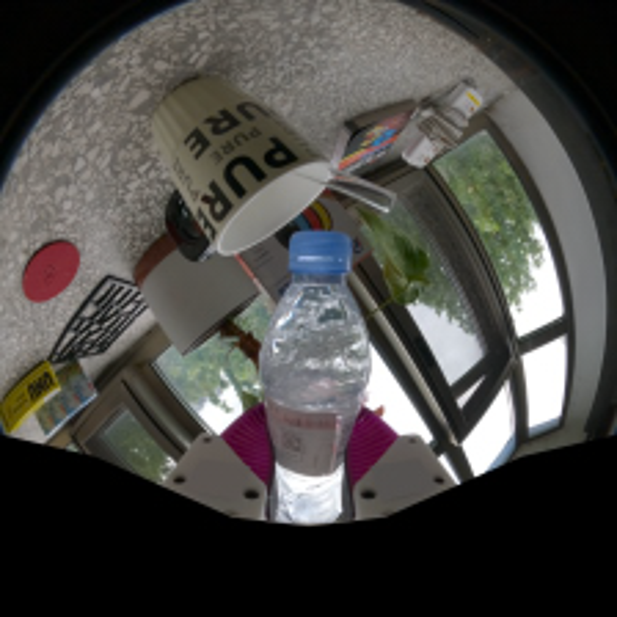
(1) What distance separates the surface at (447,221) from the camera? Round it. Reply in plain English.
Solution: Approximately 84 cm.
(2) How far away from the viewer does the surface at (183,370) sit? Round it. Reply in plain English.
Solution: Around 68 cm.
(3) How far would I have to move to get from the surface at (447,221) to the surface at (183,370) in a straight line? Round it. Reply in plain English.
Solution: About 114 cm, straight-line.
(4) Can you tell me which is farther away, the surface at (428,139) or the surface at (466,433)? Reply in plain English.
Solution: The surface at (466,433) is the more distant one.
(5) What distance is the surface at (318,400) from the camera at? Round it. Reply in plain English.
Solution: Its depth is about 9 cm.
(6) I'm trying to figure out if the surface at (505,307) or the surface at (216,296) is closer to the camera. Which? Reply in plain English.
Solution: The surface at (216,296) is closer.
